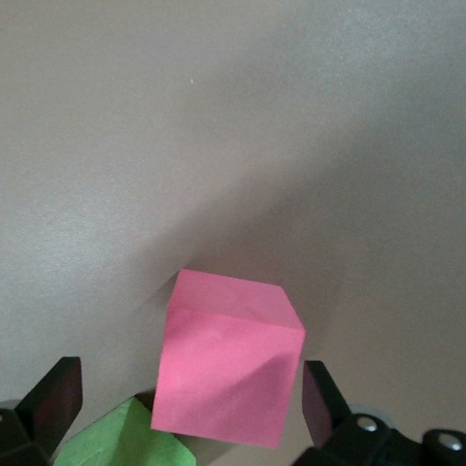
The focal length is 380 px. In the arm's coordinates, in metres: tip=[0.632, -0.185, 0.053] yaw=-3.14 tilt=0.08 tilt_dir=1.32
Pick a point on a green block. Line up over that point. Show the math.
Green block: pixel (120, 442)
Spot straight below the gripper: (193, 378)
Offset right in the image ≈ -0.042 m
Offset up in the image ≈ -0.051 m
Image right, in the arm's axes = (cos(yaw), sin(yaw)) = (cos(-3.14), sin(-3.14)) = (-1.000, -0.002)
Image up, in the arm's axes = (-sin(yaw), cos(yaw)) = (0.002, -1.000)
Move = offset right × image right + offset up × image up = -0.042 × (-1.000, -0.002) + (-0.051) × (0.002, -1.000) = (0.042, 0.051) m
Goal = tip + move = (0.632, -0.185) + (0.042, 0.051) = (0.674, -0.134) m
Distance to move = √(0.042² + 0.051²) = 0.066 m
Already lined up (within 0.02 m)? 0.066 ≥ 0.02, so no
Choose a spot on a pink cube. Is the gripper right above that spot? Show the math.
Pink cube: pixel (227, 362)
Spot straight below the gripper: (193, 378)
Offset right in the image ≈ 0.015 m
Offset up in the image ≈ 0.007 m
Image right, in the arm's axes = (cos(yaw), sin(yaw)) = (cos(-3.14), sin(-3.14)) = (-1.000, -0.002)
Image up, in the arm's axes = (-sin(yaw), cos(yaw)) = (0.002, -1.000)
Move = offset right × image right + offset up × image up = 0.015 × (-1.000, -0.002) + 0.007 × (0.002, -1.000) = (-0.015, -0.007) m
Goal = tip + move = (0.632, -0.185) + (-0.015, -0.007) = (0.617, -0.192) m
Distance to move = √((-0.015)² + (-0.007)²) = 0.017 m
Lined up (within 0.02 m)? 0.017 < 0.02, so yes
